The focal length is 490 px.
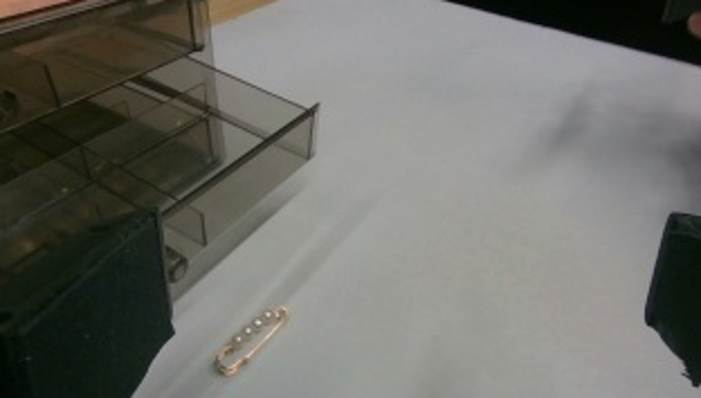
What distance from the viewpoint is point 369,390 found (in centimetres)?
18.8

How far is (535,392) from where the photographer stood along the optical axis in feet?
0.627

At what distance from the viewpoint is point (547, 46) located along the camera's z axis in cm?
47.2

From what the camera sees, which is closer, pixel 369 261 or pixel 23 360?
pixel 23 360

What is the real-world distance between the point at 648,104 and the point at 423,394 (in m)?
0.332

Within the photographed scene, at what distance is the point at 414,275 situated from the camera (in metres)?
0.235

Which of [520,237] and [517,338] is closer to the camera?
[517,338]

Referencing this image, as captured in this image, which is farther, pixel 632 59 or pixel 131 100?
pixel 632 59

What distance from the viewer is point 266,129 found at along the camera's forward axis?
0.241 metres

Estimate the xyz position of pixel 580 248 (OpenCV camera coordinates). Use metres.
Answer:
(0.124, 0.027, 0.257)

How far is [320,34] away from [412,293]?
30.6 cm

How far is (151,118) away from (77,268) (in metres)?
0.177

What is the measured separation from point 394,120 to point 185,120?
152 millimetres

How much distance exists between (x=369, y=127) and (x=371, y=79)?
0.070m

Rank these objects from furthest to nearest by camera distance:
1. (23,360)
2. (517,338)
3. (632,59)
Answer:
(632,59)
(517,338)
(23,360)

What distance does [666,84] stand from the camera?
0.422m

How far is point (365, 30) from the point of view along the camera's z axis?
1.537ft

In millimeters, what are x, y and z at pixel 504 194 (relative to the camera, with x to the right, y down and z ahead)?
(92, -3, 288)

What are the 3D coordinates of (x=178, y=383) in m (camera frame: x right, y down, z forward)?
(-0.066, 0.070, 0.186)

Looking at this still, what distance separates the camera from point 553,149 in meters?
0.331

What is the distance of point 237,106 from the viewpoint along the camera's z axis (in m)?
0.245

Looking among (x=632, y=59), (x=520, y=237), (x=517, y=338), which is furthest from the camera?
(x=632, y=59)
